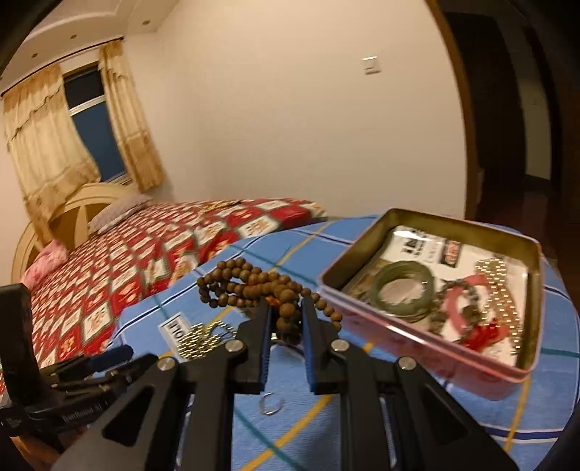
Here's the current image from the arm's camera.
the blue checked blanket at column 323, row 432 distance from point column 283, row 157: 61.8 inches
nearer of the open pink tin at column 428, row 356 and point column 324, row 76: the open pink tin at column 428, row 356
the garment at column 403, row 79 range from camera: no garment in this image
